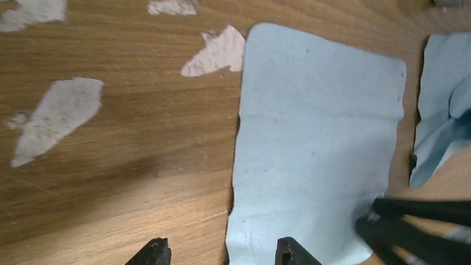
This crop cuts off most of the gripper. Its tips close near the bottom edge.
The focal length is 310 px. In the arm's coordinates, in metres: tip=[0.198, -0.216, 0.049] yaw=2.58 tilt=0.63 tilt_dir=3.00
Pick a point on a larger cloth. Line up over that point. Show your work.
Larger cloth: at (321, 110)
Going straight down, the gripper lands at: (168, 213)
Error right in the image: about 0.091 m
Error up in the image: about 0.038 m
Image right, in the arm's axes = (cos(yaw), sin(yaw)) = (cos(2.58), sin(2.58)) = (-0.846, 0.533)
Image up, in the arm's axes = (-sin(yaw), cos(yaw)) = (-0.533, -0.846)
Move = error right * image right + error up * image up = 0.091 * (-0.846, 0.533) + 0.038 * (-0.533, -0.846) = (-0.097, 0.016) m
Goal = tip + move = (0.198, -0.216) + (-0.097, 0.016) = (0.101, -0.200) m
Distance to move = sqrt((-0.097)^2 + 0.016^2) = 0.098 m
Already lined up (within 0.02 m)? 0.098 >= 0.02, so no
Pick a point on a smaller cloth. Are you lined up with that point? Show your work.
Smaller cloth: at (444, 131)
Going straight down, the gripper lands at: (168, 213)
Error right in the image: about 0.230 m
Error up in the image: about 0.014 m
Image right, in the arm's axes = (cos(yaw), sin(yaw)) = (cos(2.58), sin(2.58)) = (-0.846, 0.533)
Image up, in the arm's axes = (-sin(yaw), cos(yaw)) = (-0.533, -0.846)
Move = error right * image right + error up * image up = 0.230 * (-0.846, 0.533) + 0.014 * (-0.533, -0.846) = (-0.202, 0.111) m
Goal = tip + move = (0.198, -0.216) + (-0.202, 0.111) = (-0.004, -0.105) m
Distance to move = sqrt((-0.202)^2 + 0.111^2) = 0.230 m
Lined up (within 0.02 m)? 0.230 >= 0.02, so no
